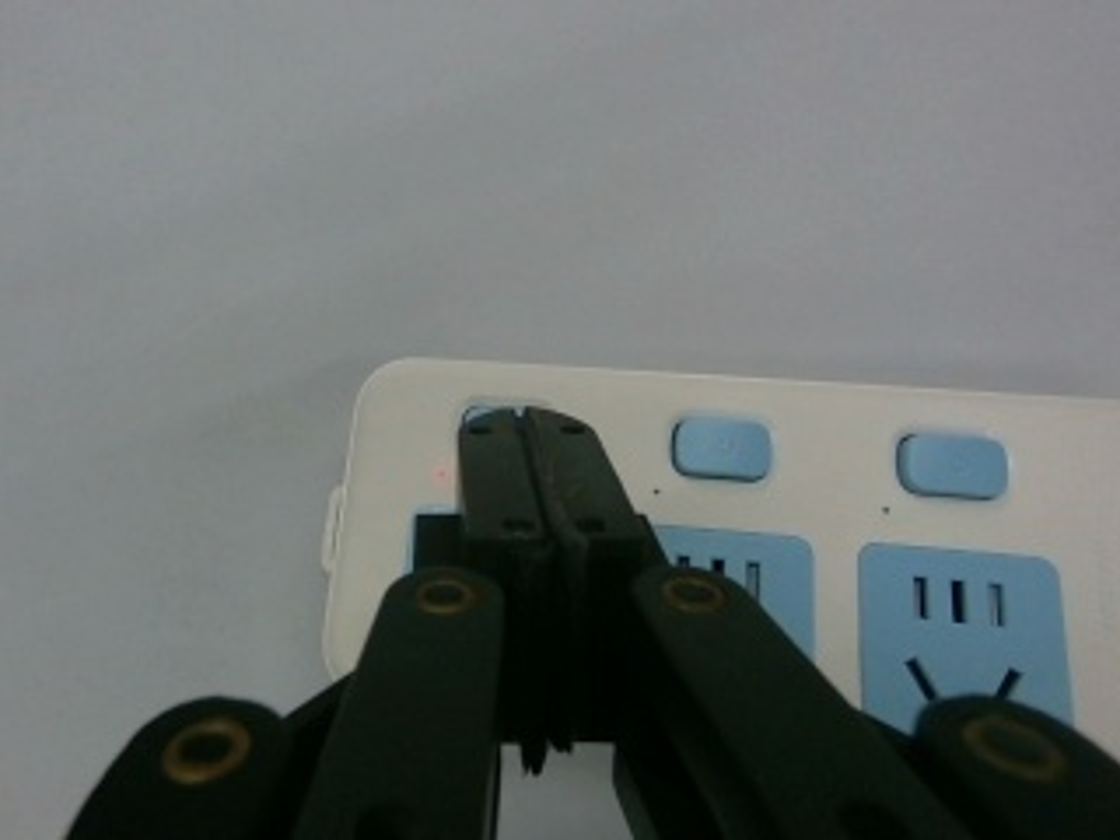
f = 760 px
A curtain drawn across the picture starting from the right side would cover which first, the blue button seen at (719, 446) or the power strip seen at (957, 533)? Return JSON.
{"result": "the power strip"}
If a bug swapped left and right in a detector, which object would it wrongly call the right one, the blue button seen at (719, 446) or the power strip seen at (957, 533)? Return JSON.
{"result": "the blue button"}
